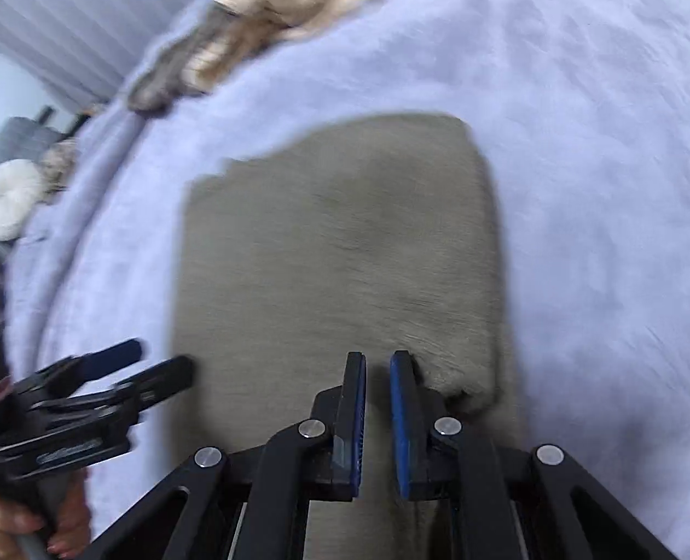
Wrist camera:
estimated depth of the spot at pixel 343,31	27.7 centimetres.
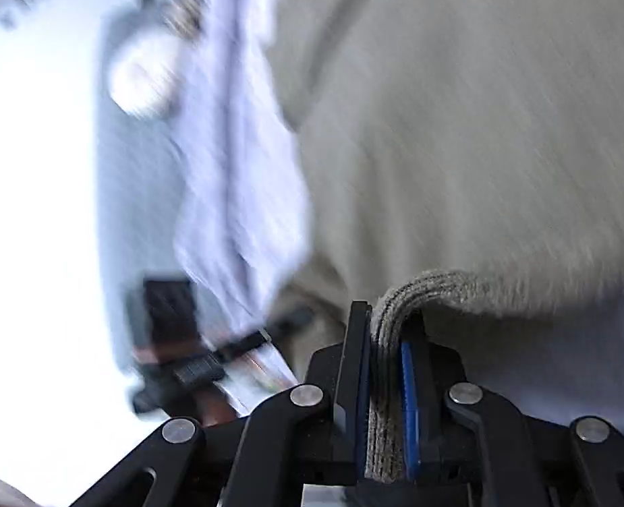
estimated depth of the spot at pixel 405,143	21.3 centimetres.
